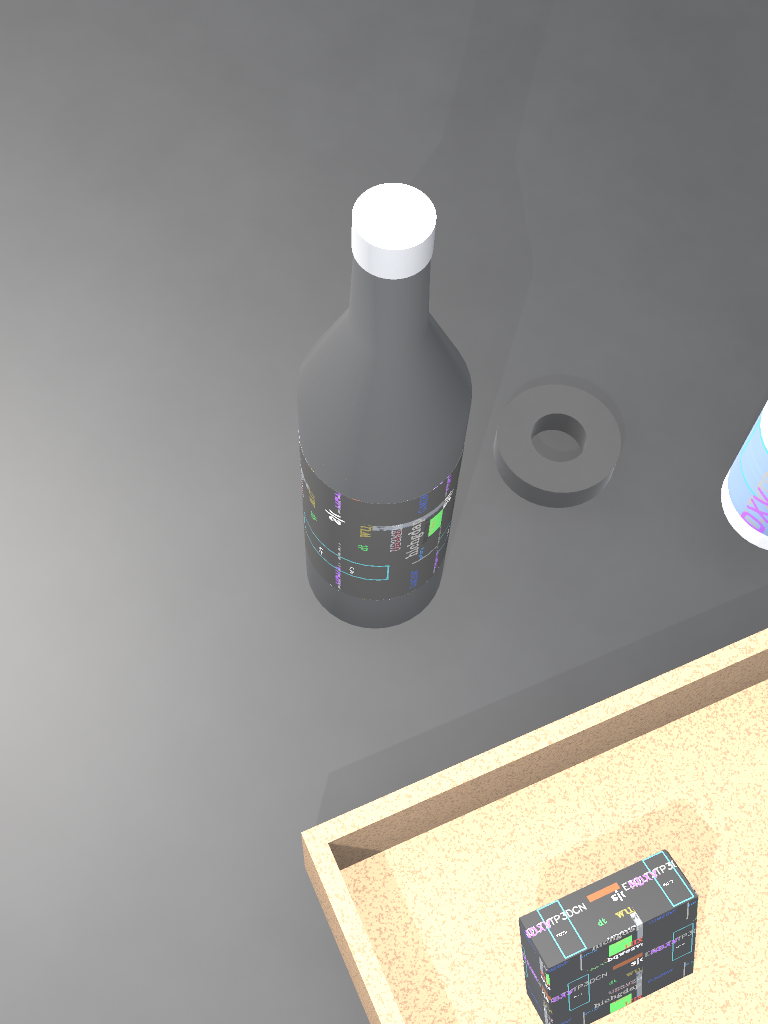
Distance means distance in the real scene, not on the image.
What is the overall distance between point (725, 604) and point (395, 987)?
0.27 metres

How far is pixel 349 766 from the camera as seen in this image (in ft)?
2.26

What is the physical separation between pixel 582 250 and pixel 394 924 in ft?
1.42

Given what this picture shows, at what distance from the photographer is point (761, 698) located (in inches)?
27.93

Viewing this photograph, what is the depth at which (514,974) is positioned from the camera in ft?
2.11

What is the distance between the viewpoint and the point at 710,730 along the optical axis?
0.70m

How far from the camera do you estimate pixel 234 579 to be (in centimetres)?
73.4

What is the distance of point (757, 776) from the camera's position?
69.0 cm

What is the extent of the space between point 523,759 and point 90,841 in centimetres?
22.3

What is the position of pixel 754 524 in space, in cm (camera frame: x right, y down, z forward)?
(20.5, 0.7, 73.8)

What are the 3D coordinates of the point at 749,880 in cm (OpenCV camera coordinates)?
(18.3, 18.5, 66.6)

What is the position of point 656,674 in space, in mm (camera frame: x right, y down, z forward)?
(147, 88, 717)

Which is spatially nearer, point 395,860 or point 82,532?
point 395,860

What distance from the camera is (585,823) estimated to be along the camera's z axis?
677 millimetres

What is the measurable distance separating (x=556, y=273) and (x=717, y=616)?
0.795 feet

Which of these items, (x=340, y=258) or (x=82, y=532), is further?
(x=340, y=258)

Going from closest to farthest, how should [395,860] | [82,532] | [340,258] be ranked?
[395,860] → [82,532] → [340,258]

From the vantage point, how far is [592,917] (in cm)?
58.8

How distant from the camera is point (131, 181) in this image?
0.86 m

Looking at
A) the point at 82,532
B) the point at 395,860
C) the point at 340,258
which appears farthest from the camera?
the point at 340,258

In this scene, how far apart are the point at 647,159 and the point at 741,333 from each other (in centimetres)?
14.4

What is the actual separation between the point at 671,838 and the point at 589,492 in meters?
0.20
